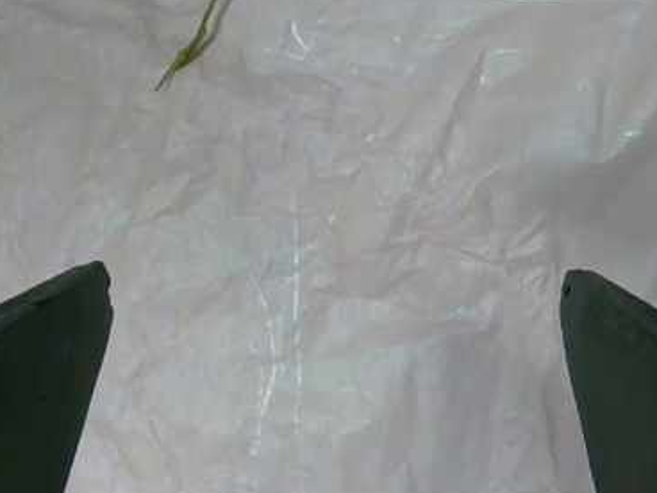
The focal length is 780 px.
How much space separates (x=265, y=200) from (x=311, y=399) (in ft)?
0.249

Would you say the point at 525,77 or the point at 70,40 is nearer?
the point at 525,77

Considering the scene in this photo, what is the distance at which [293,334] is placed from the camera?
295 millimetres

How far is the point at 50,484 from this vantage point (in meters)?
0.128

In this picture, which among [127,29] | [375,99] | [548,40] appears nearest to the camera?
[548,40]

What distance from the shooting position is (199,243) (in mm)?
308

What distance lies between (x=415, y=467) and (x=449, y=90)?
0.133m

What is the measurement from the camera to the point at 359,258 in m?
0.283

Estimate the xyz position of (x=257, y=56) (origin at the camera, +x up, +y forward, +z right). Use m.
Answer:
(0.073, 0.292, -0.027)

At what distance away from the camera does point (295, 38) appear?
11.24 inches

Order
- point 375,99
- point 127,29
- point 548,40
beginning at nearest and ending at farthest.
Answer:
point 548,40 < point 375,99 < point 127,29

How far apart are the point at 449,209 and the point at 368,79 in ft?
0.182

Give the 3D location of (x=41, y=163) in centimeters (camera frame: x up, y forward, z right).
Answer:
(3.6, 33.3, -12.2)

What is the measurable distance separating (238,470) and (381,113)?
0.147 meters

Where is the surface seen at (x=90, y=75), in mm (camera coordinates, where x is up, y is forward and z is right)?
(71, 320, -98)

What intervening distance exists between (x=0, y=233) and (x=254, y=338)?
0.423ft

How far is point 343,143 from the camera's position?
0.923ft

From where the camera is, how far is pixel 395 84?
27.2cm

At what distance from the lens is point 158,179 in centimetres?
31.2

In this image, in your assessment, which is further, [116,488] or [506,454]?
[116,488]

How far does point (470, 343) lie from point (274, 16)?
5.52 inches

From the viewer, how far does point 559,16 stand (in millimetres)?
246

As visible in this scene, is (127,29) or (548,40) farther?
(127,29)
